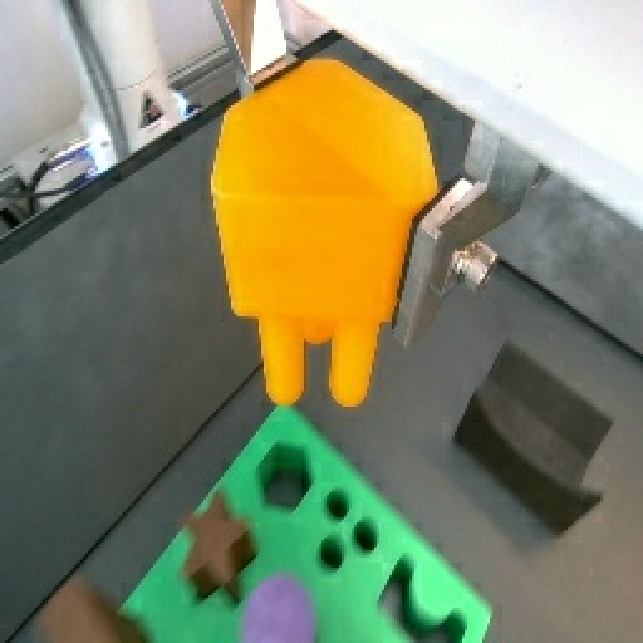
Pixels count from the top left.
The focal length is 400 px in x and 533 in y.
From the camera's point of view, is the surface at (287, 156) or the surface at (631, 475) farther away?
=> The surface at (631, 475).
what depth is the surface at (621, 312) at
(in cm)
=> 48.4 centimetres.
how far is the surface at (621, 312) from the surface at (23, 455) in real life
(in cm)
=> 66.4 centimetres.
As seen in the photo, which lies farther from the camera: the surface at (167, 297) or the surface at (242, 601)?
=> The surface at (167, 297).
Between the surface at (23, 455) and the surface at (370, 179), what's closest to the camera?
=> The surface at (370, 179).
